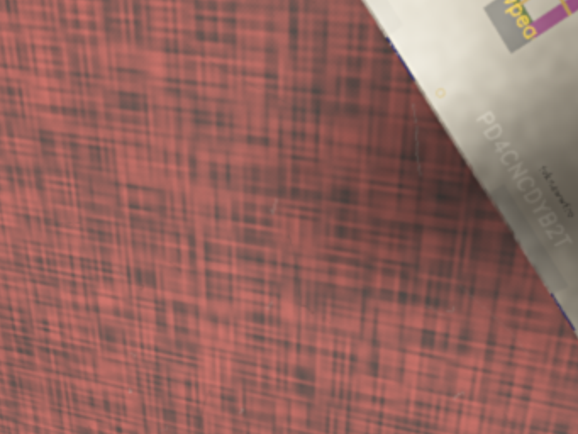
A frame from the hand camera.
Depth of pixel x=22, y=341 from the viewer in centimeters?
22.8
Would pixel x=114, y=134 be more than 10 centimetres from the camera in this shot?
yes
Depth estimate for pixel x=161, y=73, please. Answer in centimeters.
17.7
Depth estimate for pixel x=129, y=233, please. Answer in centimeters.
19.8
